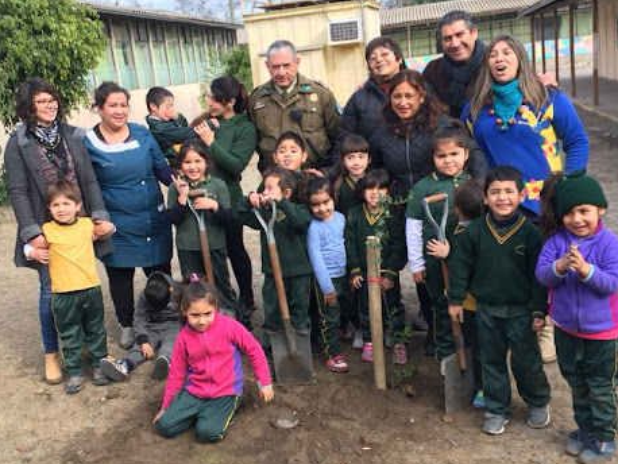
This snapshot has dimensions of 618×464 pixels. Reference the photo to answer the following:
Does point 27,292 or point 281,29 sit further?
point 281,29

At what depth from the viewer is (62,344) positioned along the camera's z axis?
4169 millimetres

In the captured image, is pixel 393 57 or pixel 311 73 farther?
pixel 311 73

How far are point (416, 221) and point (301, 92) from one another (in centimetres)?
122

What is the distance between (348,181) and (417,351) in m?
1.13

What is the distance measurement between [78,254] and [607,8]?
2020cm

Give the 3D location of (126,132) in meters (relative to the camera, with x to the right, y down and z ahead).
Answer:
(-1.14, -0.62, 4.40)

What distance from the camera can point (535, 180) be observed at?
375cm

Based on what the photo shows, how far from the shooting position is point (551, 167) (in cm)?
377

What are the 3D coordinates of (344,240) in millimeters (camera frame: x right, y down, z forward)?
(203, 49, 4124)

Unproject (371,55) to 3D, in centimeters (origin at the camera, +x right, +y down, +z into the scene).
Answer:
(36, -102, 415)

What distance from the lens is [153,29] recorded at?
23002 mm

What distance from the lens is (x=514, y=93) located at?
12.0 ft

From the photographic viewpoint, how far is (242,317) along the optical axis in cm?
483

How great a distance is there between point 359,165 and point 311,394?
128cm

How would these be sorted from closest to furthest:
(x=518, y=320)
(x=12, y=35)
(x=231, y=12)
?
(x=518, y=320) < (x=12, y=35) < (x=231, y=12)

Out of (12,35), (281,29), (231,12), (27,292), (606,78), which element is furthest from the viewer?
(231,12)

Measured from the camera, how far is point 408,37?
3048 cm

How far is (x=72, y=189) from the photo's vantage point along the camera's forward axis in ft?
13.2

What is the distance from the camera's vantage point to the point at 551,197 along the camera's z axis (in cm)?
301

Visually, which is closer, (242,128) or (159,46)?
(242,128)

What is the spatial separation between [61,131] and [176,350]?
1.52m

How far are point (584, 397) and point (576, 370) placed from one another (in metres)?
0.13
